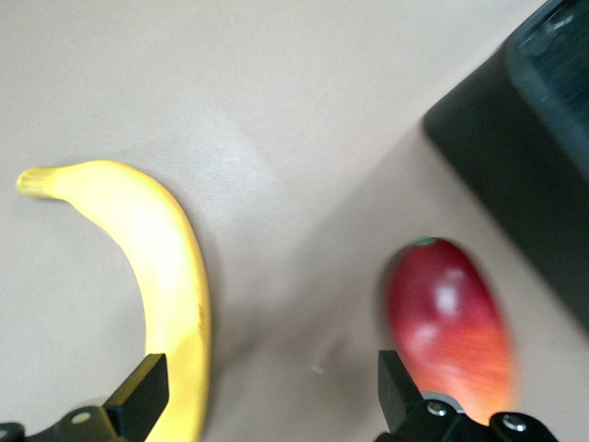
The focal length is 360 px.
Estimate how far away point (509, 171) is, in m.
0.194
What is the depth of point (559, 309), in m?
0.257
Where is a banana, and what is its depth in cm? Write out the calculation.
Location: (117, 197)
Edge pixels: (81, 163), (206, 405)
Span in the image = sqrt((206 - 81)^2 + (405 - 163)^2) = 272 px
Actual span ≈ 15.5 cm
Depth = focal length * actual span / span in the image = 360 * 15.5 / 272 = 20.5 cm
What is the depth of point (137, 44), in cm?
21.9
